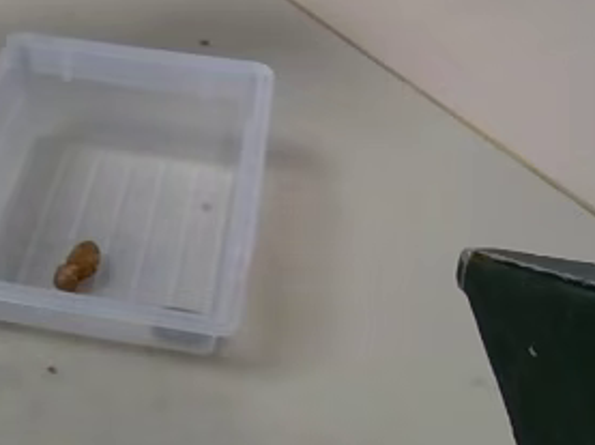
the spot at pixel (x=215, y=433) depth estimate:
252 mm
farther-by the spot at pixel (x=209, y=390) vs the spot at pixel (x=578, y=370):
173 mm
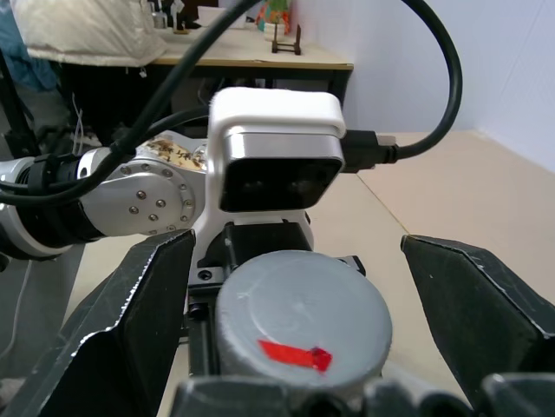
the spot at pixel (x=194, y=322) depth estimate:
128 mm
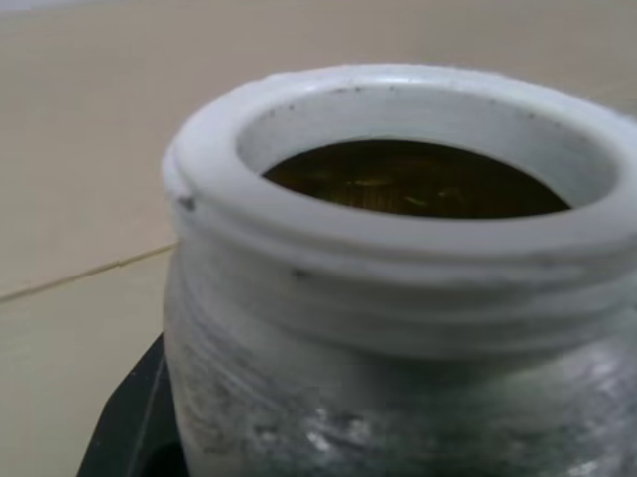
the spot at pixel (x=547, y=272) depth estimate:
75 mm
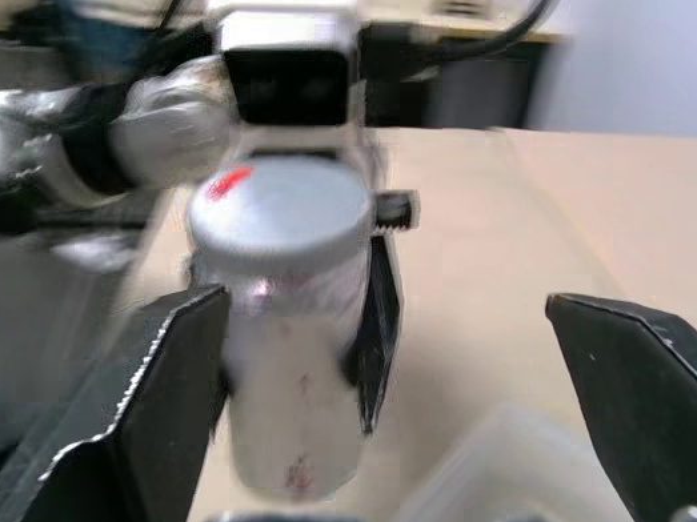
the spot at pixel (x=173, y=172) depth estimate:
287 mm
